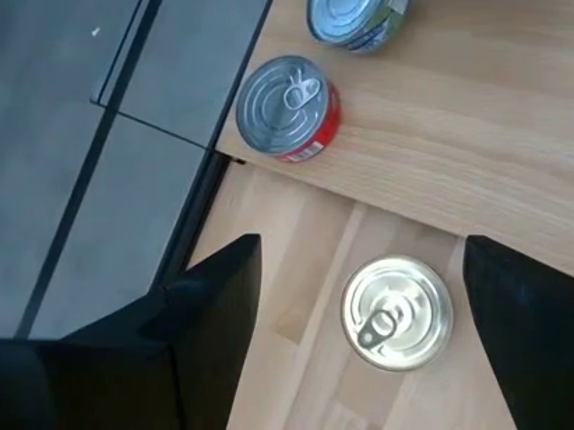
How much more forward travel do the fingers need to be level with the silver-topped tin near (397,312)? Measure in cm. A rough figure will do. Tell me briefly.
Around 19cm forward.
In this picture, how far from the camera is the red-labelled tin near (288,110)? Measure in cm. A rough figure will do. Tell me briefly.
I'd estimate 37cm.
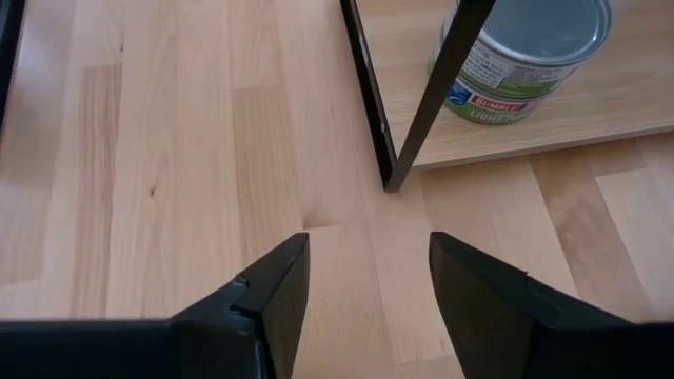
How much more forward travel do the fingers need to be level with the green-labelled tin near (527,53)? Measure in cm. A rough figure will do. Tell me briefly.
Around 10cm forward.
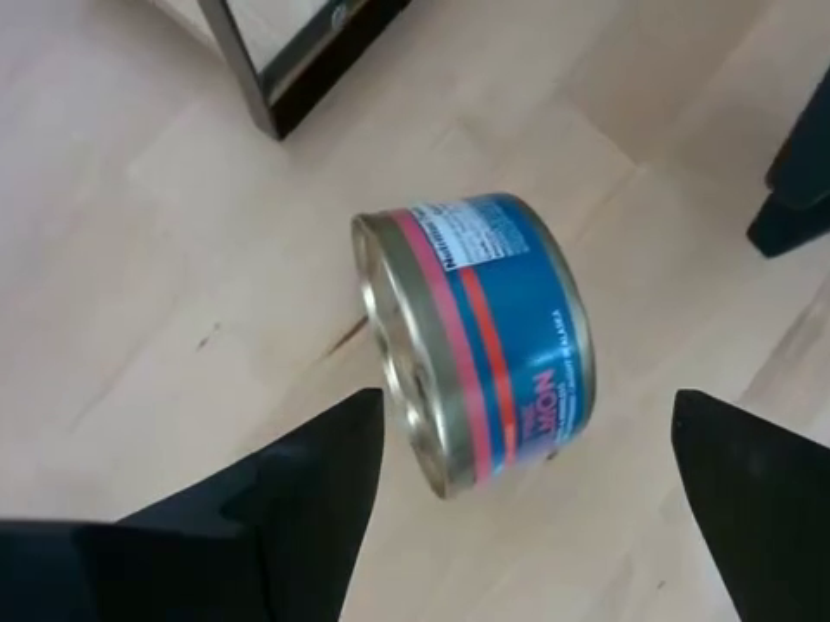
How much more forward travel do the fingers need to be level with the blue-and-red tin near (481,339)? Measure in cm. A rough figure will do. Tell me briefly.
Around 2cm forward.
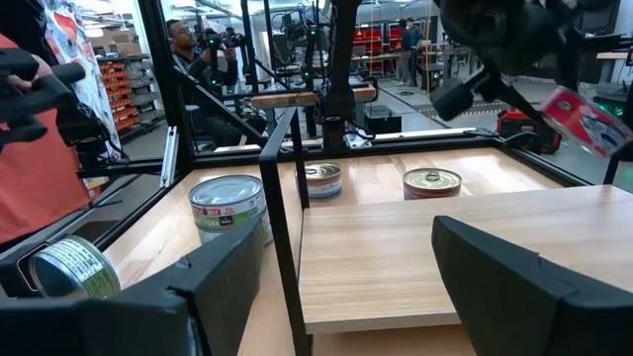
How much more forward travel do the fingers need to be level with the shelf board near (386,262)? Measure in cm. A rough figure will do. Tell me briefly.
Around 16cm forward.
